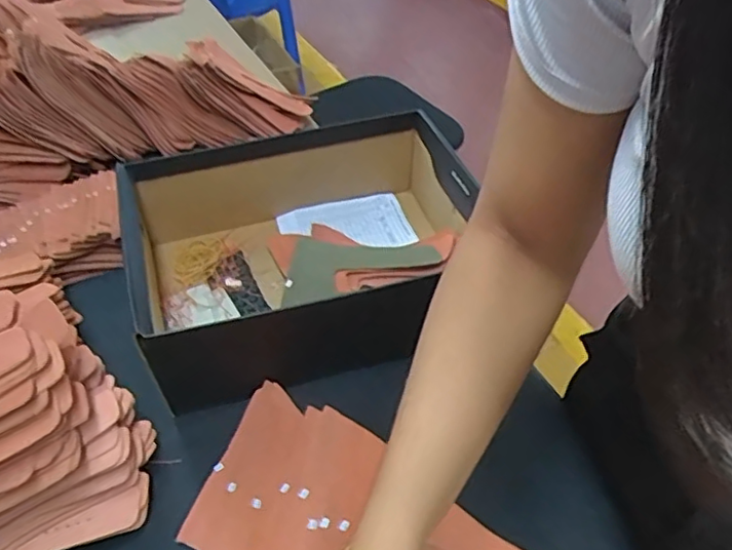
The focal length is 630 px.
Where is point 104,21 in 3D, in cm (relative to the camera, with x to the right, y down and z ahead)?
(-47.4, -46.0, 114.5)

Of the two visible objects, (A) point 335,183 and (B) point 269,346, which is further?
(A) point 335,183

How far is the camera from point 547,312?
0.387 metres

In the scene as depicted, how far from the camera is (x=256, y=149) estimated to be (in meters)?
0.673

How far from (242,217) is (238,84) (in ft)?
0.779

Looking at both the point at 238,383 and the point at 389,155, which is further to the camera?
the point at 389,155

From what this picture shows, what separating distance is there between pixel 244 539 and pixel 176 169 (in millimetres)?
371

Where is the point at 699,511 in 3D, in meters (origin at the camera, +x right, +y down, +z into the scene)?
(0.194, 0.138, 0.369)

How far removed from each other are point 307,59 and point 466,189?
188.9cm

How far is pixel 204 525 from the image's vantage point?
0.484 meters

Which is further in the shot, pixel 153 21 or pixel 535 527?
pixel 153 21

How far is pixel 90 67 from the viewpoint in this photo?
30.85 inches

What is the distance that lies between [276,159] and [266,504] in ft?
1.210

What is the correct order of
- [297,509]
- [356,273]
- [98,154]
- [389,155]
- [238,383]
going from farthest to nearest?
[98,154] → [389,155] → [356,273] → [238,383] → [297,509]

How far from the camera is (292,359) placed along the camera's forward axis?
55.9cm

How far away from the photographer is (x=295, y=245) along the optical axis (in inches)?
26.84

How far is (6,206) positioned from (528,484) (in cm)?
68.6

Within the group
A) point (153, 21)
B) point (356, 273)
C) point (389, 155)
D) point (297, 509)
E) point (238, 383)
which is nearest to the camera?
point (297, 509)

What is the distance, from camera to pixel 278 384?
0.573 metres

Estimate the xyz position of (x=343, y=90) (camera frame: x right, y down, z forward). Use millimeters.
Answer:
(-50, -407, 1407)

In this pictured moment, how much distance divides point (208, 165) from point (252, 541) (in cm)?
38.0

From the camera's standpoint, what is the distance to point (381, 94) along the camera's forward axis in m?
1.394

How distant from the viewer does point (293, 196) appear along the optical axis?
0.744 meters
